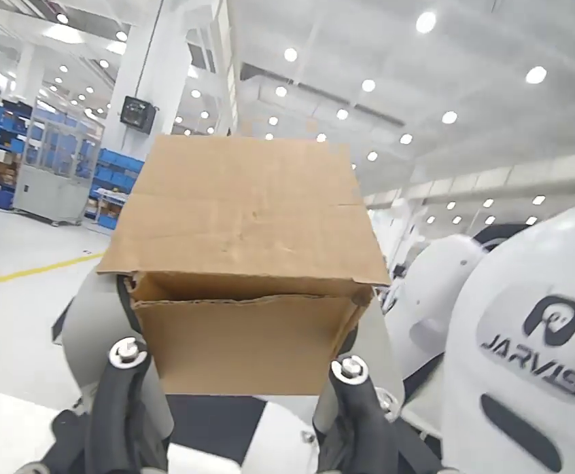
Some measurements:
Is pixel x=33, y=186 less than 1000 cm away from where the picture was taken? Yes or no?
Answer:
yes
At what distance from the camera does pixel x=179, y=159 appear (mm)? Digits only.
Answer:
129
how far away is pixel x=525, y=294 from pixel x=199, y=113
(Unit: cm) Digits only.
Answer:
837
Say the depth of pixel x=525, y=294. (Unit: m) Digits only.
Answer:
0.24
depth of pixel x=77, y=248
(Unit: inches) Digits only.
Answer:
170
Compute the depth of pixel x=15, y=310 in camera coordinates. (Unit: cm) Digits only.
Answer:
211
